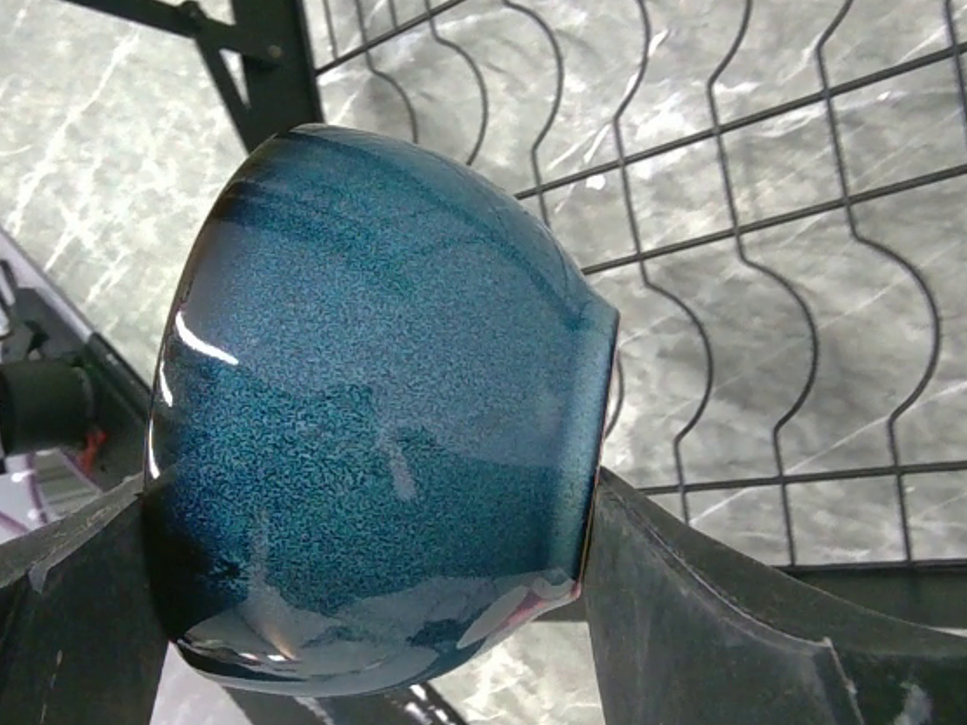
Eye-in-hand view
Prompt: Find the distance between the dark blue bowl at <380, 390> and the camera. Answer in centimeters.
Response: Roughly 11.6 centimeters.

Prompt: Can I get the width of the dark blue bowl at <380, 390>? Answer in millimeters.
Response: About 74 millimeters, judging by the image.

